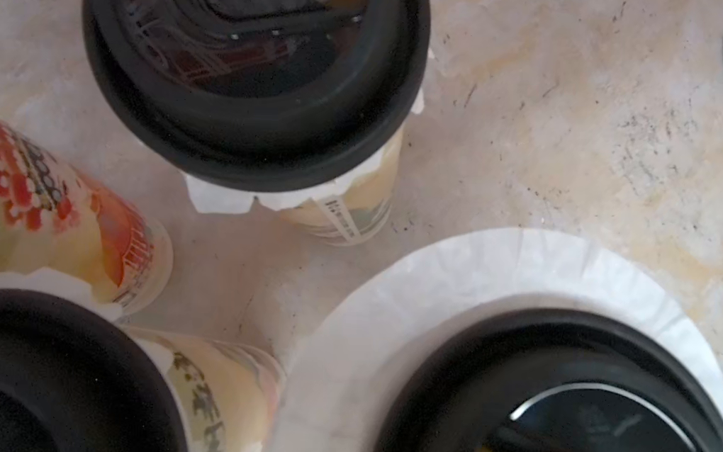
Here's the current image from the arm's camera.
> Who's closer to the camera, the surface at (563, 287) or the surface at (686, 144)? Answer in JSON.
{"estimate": "surface at (563, 287)"}
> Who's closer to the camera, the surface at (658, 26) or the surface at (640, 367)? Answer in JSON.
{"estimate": "surface at (640, 367)"}
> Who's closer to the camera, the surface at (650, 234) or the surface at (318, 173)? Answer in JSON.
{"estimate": "surface at (318, 173)"}
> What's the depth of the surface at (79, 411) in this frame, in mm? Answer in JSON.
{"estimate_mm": 109}
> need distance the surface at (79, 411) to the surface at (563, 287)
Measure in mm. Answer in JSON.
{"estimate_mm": 107}
